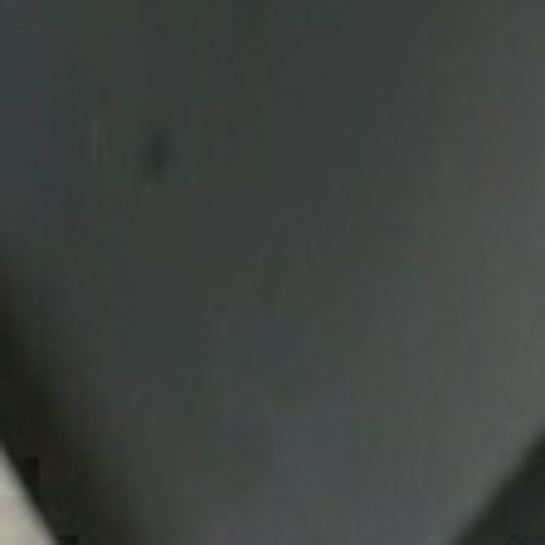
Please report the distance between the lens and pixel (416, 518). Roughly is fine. Around 22 cm.
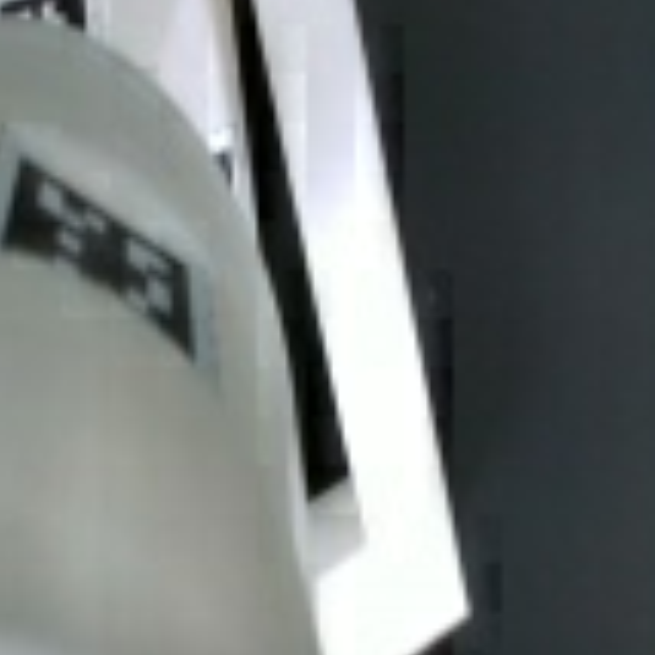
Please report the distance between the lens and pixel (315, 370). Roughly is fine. Around 25 cm.
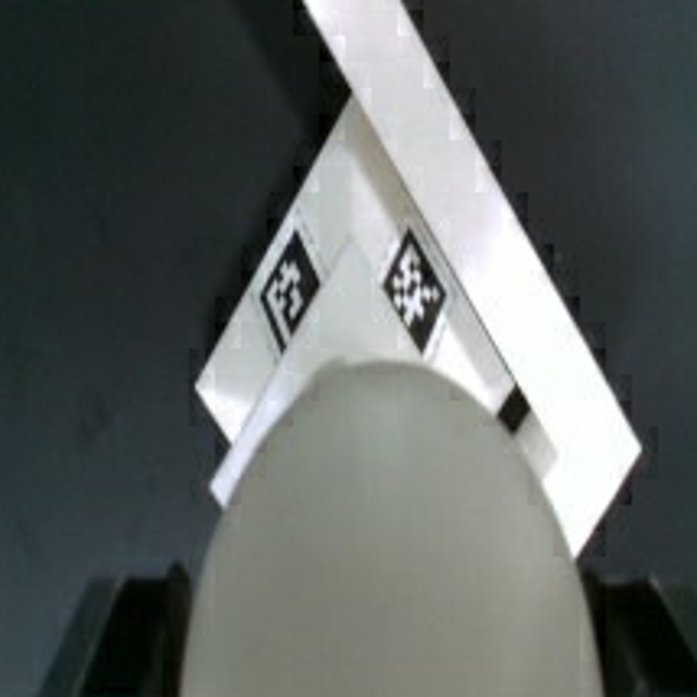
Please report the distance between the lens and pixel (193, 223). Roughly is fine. Around 20 cm.
